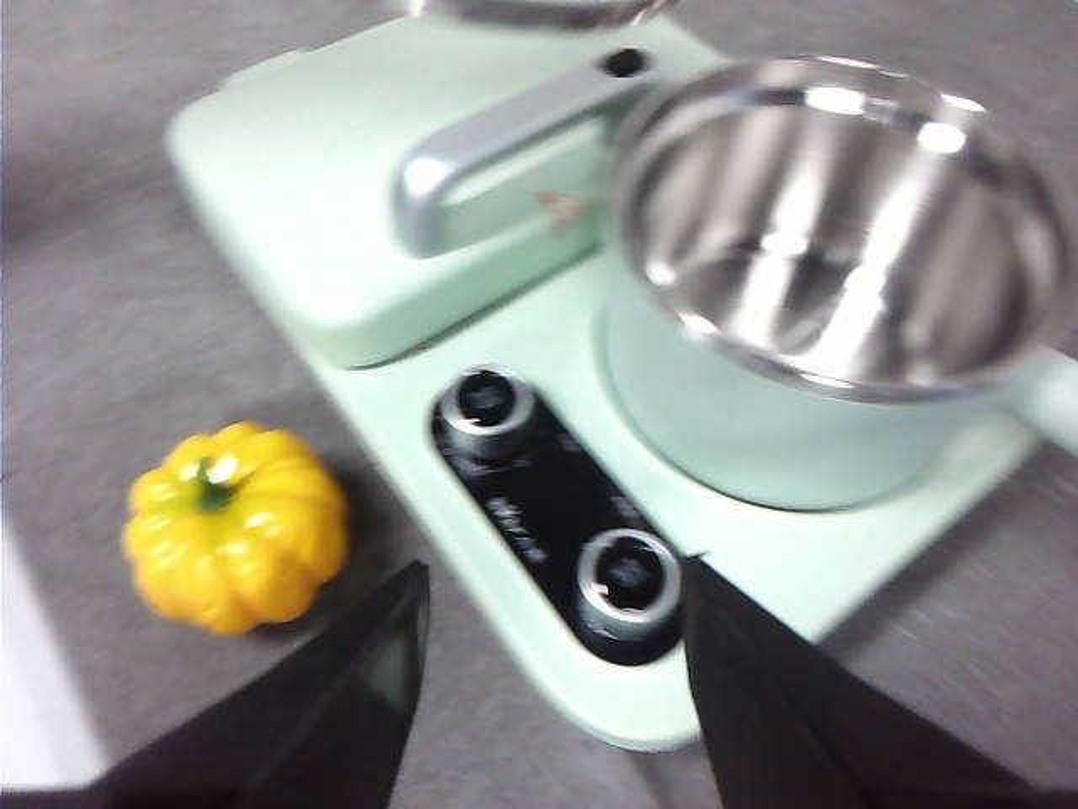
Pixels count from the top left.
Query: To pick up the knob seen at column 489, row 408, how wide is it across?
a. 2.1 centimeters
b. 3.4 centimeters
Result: b.
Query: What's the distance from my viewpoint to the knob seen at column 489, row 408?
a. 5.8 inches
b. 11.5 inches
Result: b.
